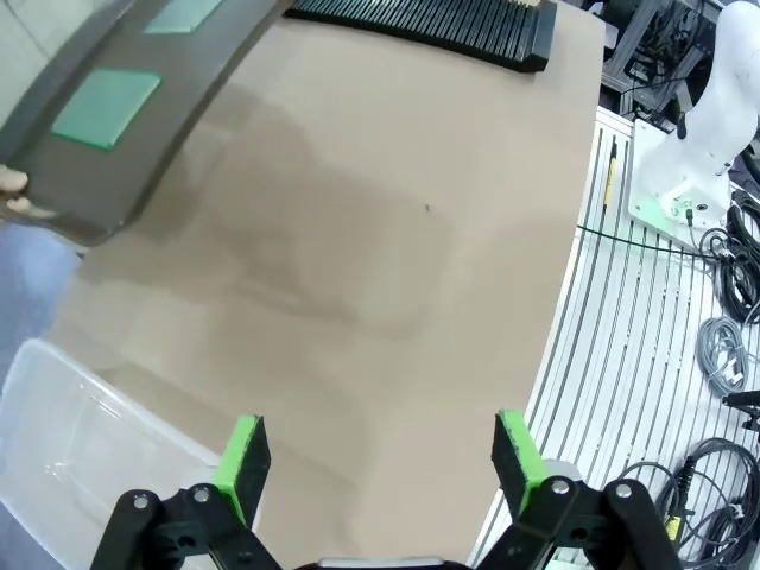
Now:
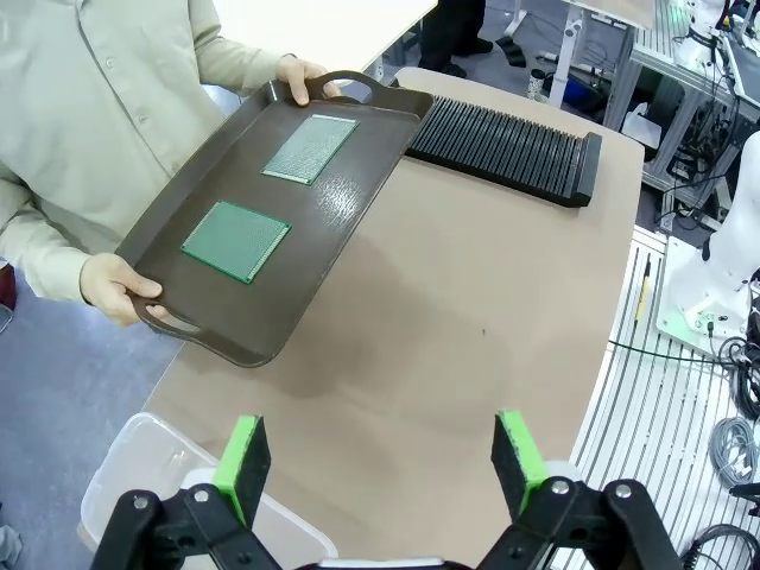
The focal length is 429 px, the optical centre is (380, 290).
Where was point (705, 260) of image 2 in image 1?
[682, 139]
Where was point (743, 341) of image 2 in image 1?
[725, 234]
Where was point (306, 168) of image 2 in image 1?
[192, 16]
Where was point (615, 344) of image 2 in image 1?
[583, 230]
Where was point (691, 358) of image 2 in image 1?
[669, 248]
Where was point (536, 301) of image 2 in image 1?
[488, 172]
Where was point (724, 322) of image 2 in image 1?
[703, 212]
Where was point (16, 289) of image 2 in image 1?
out of view
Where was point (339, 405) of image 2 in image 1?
[254, 307]
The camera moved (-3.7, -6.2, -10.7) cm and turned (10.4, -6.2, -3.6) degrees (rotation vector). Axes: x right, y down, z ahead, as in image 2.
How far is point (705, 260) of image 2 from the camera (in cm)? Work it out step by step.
Match in image 1: (682, 139)
Lens distortion: too large to triangulate
Estimated depth ≈ 64.0 cm
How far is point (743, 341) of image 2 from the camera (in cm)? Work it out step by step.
Match in image 1: (725, 234)
Lens distortion: too large to triangulate
Estimated depth ≈ 67.0 cm
